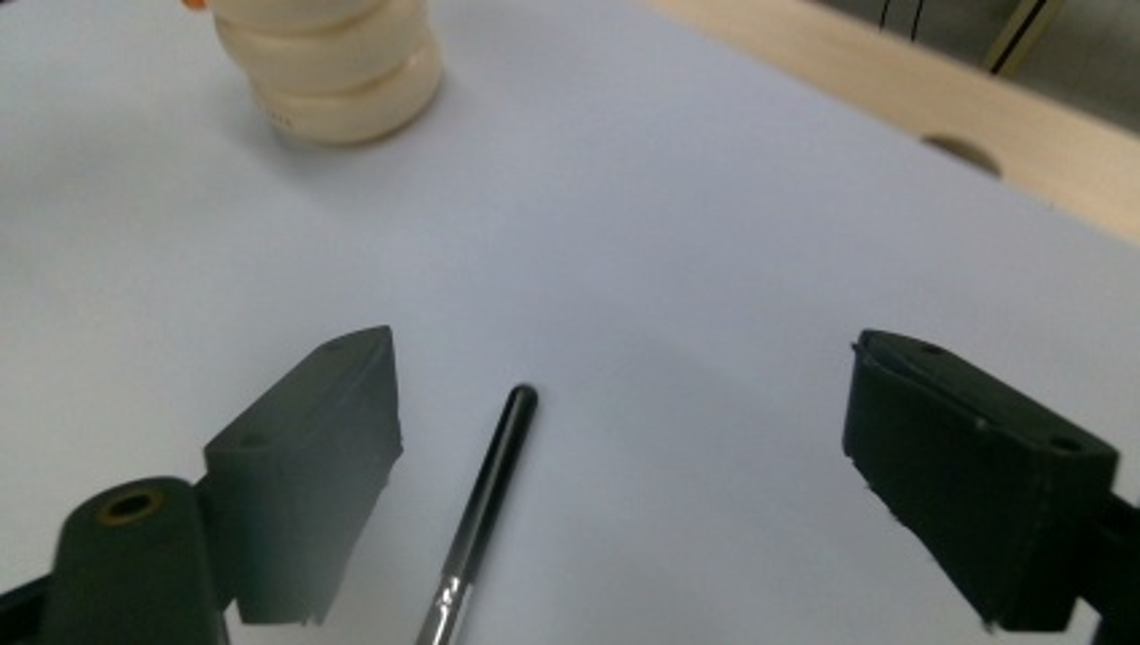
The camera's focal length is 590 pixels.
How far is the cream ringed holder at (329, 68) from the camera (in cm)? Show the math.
Actual size ≈ 9.4 cm
Edges: (243, 72), (439, 72)
Apparent size = 439 - 243 = 196 px
Depth = focal length × actual size / apparent size = 590 × 9.4 / 196 = 28.3 cm
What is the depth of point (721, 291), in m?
0.25
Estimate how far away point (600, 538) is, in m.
0.20
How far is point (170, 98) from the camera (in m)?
0.34
